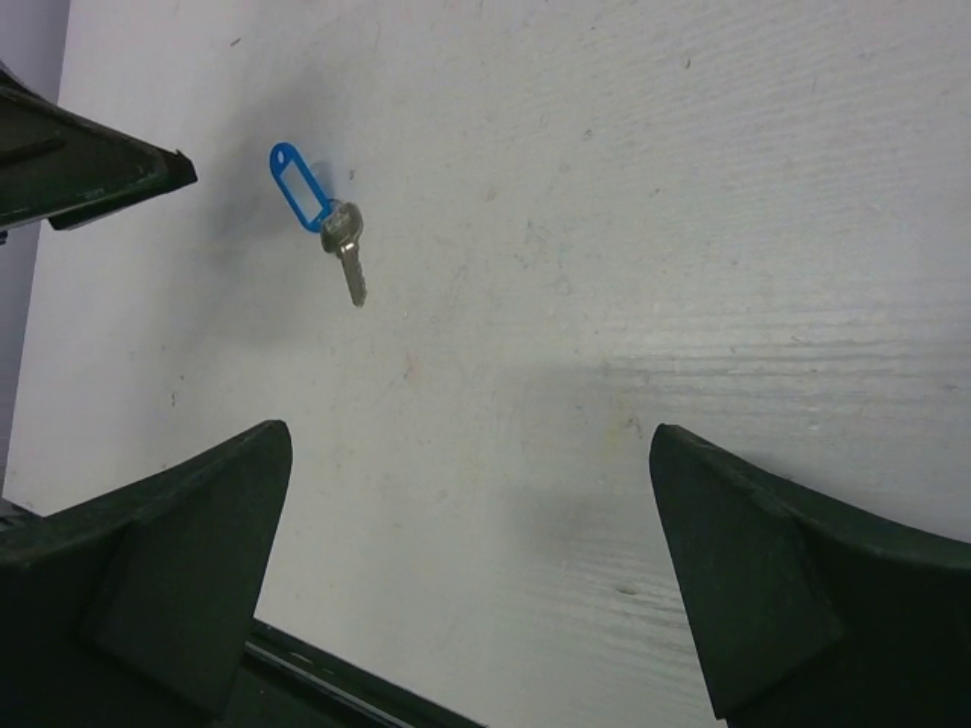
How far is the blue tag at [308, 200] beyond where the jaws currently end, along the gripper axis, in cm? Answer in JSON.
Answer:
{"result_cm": 18.0}
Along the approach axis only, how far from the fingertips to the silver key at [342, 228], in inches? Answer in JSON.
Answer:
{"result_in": 5.9}
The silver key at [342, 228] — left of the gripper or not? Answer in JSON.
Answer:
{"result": true}
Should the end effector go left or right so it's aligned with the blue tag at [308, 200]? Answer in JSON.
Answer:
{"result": "left"}
